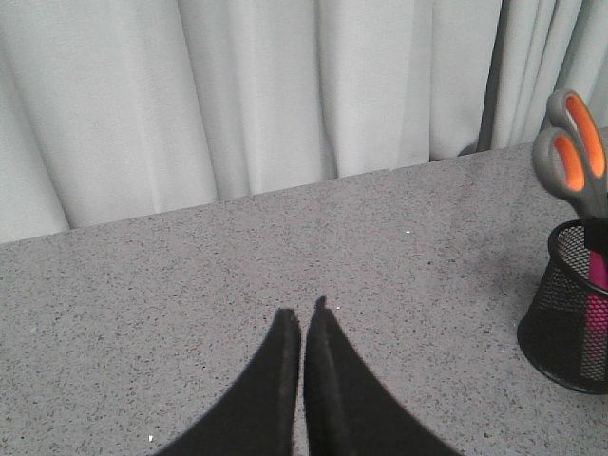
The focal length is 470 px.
the point at [583, 106] depth from viewpoint: 30.0 cm
camera distance the point at [220, 170] minus the point at [185, 383]: 20.1 cm
the point at [481, 361] distance from lens: 36.1 cm
the point at [428, 332] z distance from camera: 38.4 cm
more remote of the point at [352, 281] and the point at [191, 399]: the point at [352, 281]
d(the point at [191, 399], the point at [352, 281]): 17.2 cm
